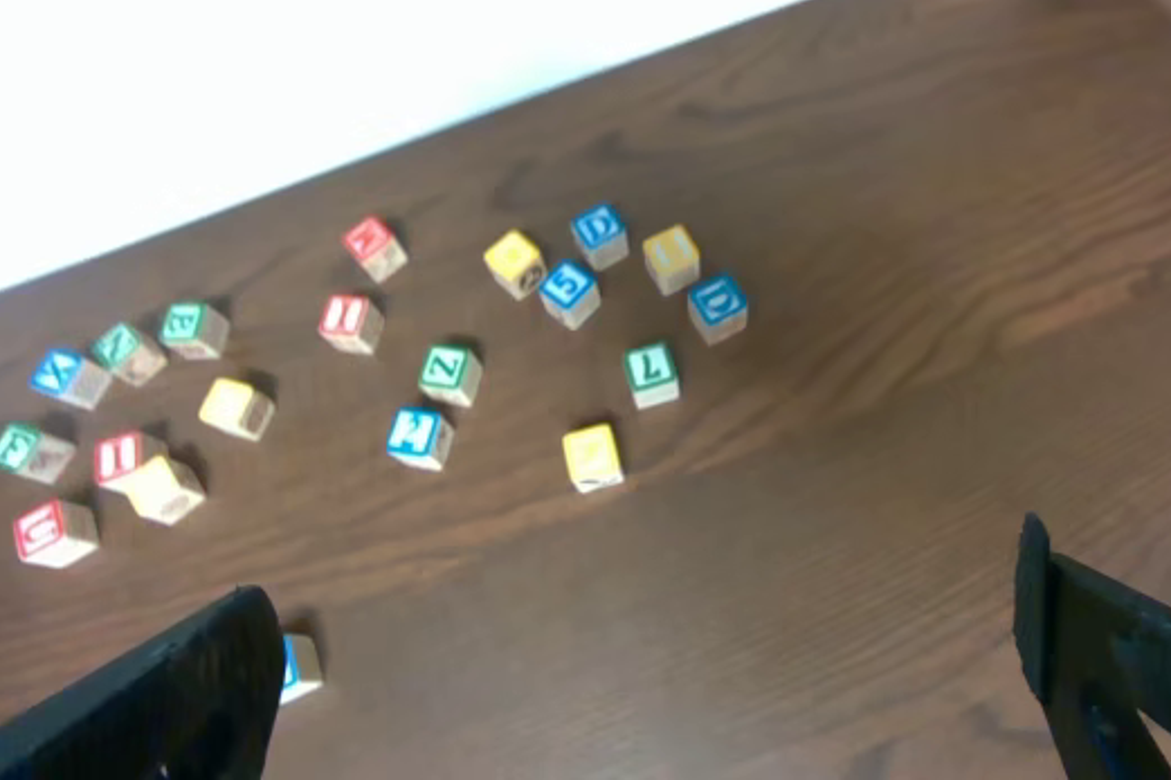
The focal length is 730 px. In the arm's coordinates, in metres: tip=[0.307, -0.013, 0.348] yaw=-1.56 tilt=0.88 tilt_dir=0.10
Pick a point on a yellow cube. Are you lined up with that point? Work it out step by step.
Yellow cube: pixel (589, 446)
Where the gripper would land if lowered straight down: (701, 705)
Offset right in the image ≈ -0.063 m
Offset up in the image ≈ 0.147 m
Image right, in the arm's axes = (cos(yaw), sin(yaw)) = (cos(-1.56), sin(-1.56)) = (0.011, -1.000)
Image up, in the arm's axes = (-sin(yaw), cos(yaw)) = (1.000, 0.011)
Move = offset right · image right + offset up · image up = -0.063 · (0.011, -1.000) + 0.147 · (1.000, 0.011) = (0.146, 0.065) m
New position = tip + move = (0.307, -0.013) + (0.146, 0.065) = (0.453, 0.052) m
Distance to move = √(0.146² + 0.065²) = 0.160 m
Lined up (within 0.02 m)? 0.160 ≥ 0.02, so no
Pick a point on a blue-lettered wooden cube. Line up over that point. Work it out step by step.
Blue-lettered wooden cube: pixel (715, 297)
Where the gripper would land if lowered straight down: (701, 705)
Offset right in the image ≈ 0.019 m
Offset up in the image ≈ 0.248 m
Image right, in the arm's axes = (cos(yaw), sin(yaw)) = (cos(-1.56), sin(-1.56)) = (0.011, -1.000)
Image up, in the arm's axes = (-sin(yaw), cos(yaw)) = (1.000, 0.011)
Move = offset right · image right + offset up · image up = 0.019 · (0.011, -1.000) + 0.248 · (1.000, 0.011) = (0.248, -0.016) m
New position = tip + move = (0.307, -0.013) + (0.248, -0.016) = (0.555, -0.029) m
Distance to move = √(0.248² + (-0.016)²) = 0.249 m
Lined up before the move (within 0.02 m)? 0.249 ≥ 0.02, so no
